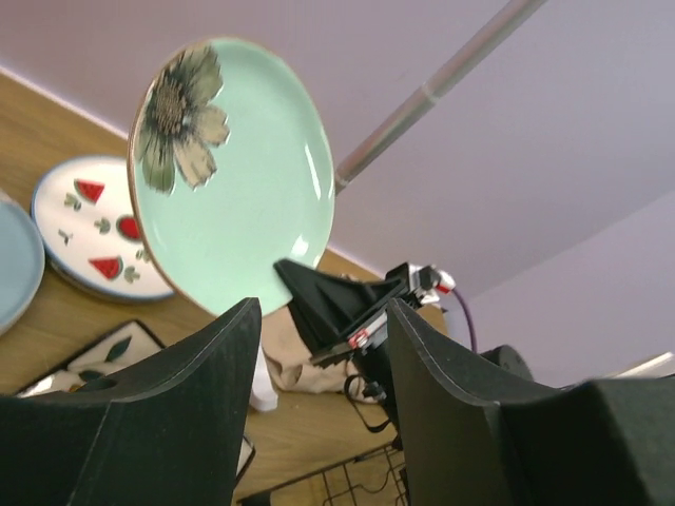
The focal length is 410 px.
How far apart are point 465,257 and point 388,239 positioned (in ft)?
0.59

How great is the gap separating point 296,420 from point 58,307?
31.6 centimetres

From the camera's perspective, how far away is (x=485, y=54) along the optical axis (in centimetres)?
33.9

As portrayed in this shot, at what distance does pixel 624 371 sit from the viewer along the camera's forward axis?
1.352ft

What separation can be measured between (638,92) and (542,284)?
1.329 feet

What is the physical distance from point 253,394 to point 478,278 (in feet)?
1.99

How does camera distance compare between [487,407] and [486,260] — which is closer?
[487,407]

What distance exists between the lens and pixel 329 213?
0.38 metres

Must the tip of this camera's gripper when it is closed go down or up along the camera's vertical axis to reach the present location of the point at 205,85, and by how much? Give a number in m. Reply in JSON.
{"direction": "up", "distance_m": 0.131}

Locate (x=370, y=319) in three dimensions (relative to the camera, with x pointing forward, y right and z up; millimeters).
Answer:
(340, 25, -51)

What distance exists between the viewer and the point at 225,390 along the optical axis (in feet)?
0.34

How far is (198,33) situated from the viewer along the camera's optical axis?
20.33 inches

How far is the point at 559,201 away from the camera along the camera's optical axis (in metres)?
0.76

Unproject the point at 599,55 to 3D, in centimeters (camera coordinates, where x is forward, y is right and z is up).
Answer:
(56.0, 35.6, 27.8)

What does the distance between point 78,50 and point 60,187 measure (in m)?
0.19

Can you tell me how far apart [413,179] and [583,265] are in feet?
1.35

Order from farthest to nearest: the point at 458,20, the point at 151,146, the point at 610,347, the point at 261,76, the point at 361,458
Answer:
the point at 610,347 > the point at 361,458 > the point at 458,20 > the point at 261,76 > the point at 151,146

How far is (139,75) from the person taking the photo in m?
0.55

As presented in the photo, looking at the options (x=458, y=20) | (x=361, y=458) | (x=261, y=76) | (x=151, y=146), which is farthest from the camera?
(x=361, y=458)

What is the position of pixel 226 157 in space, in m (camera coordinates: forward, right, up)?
(0.295, -0.082, 0.072)

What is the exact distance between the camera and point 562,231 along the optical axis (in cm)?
82.5

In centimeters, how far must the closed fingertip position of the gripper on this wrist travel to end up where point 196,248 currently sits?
15.8

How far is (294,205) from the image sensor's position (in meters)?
0.36

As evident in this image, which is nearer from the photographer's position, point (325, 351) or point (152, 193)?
point (152, 193)

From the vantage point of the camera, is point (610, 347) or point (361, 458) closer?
point (361, 458)

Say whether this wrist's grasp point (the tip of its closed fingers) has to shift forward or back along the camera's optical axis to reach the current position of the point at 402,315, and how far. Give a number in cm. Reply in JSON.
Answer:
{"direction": "back", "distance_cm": 2.5}

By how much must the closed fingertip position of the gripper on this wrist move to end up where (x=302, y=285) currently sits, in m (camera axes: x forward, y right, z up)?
(0.194, -0.025, -0.004)
